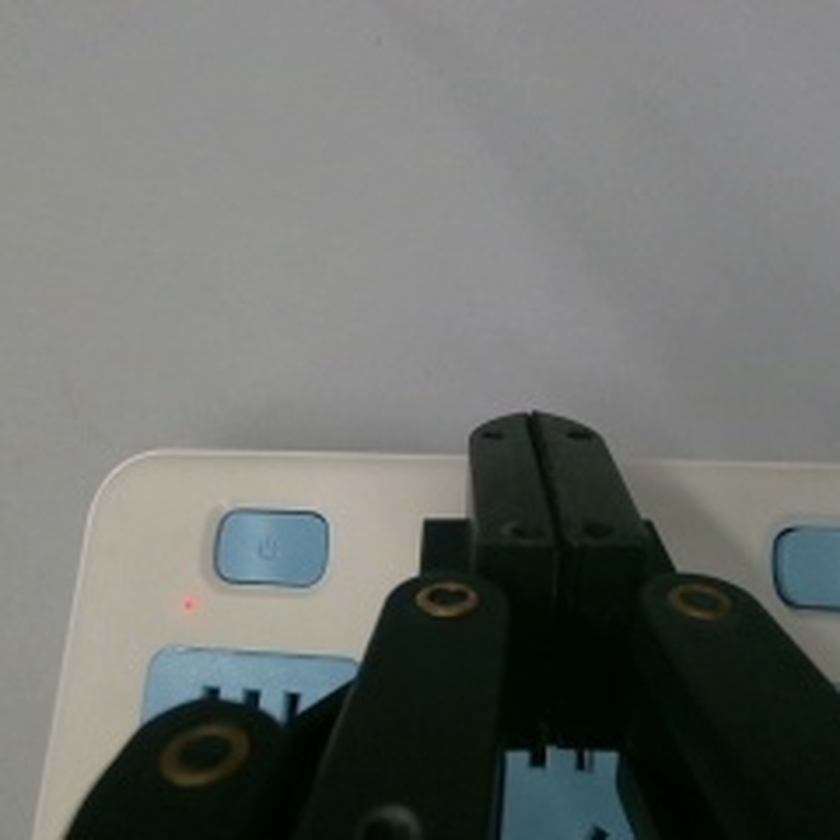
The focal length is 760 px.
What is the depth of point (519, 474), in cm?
8.9
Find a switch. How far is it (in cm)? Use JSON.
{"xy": [271, 547], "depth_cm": 11.6}
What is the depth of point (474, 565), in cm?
7.8
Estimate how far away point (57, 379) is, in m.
0.16
